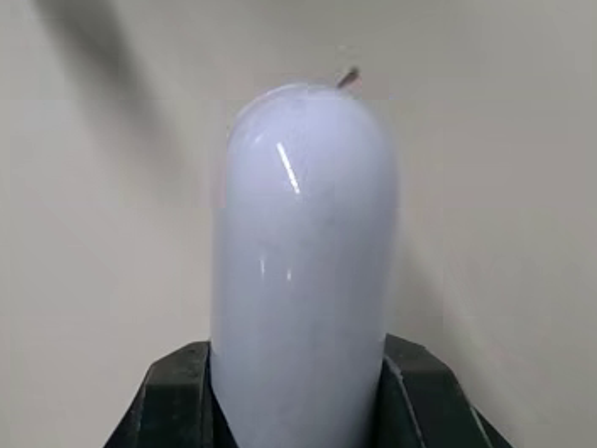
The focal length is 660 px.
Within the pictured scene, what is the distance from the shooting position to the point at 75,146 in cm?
17.1

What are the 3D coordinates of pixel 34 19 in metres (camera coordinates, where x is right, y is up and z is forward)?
(-0.075, 0.058, 0.185)

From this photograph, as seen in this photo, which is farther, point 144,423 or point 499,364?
point 499,364

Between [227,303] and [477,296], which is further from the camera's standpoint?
[477,296]

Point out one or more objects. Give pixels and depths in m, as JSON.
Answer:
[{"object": "earbud case", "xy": [303, 291], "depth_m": 0.070}]

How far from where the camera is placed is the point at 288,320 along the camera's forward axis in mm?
71

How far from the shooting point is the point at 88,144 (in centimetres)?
17.1

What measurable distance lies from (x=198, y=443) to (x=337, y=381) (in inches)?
0.67

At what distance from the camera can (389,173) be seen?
7.6 cm

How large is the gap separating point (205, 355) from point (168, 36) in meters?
0.124

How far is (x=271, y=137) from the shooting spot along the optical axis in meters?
0.073

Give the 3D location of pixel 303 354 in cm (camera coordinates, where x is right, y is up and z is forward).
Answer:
(0.0, -1.4, 7.1)

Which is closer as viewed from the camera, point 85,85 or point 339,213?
point 339,213

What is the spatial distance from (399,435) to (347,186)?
2.7 centimetres

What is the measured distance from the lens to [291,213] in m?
0.070

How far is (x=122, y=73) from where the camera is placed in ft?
0.586

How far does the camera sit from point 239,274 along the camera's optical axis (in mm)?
73
